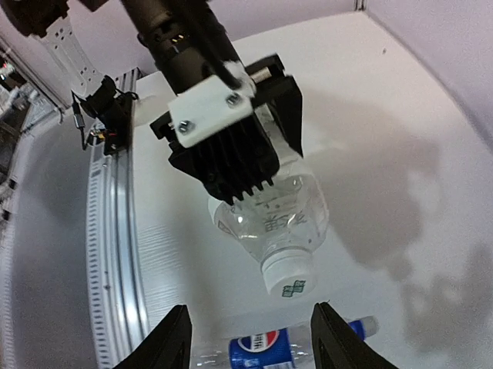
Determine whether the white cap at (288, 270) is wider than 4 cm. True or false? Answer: false
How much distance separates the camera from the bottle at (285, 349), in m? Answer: I'd estimate 0.268 m.
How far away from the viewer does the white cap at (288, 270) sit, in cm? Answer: About 13.3 cm.
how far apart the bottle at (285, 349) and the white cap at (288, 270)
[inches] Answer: About 8.0 in apart.
